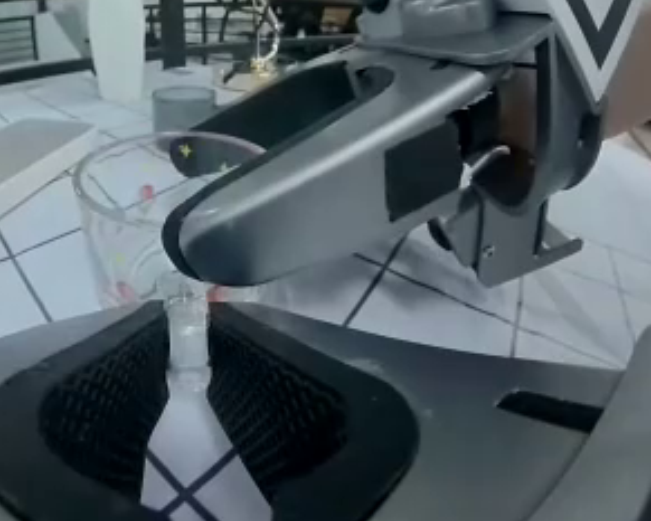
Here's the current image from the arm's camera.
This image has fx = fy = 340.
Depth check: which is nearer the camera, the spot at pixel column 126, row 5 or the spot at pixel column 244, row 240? That's the spot at pixel column 244, row 240.
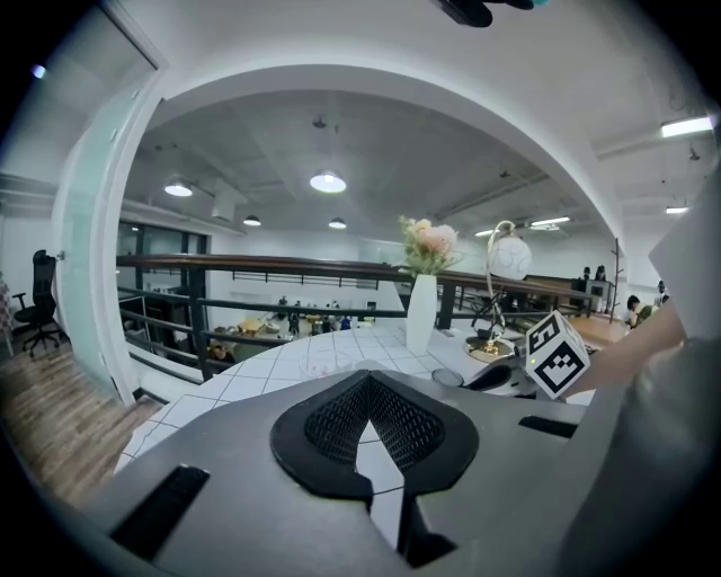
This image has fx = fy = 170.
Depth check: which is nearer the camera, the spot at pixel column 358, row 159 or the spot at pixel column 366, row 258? That's the spot at pixel column 358, row 159.
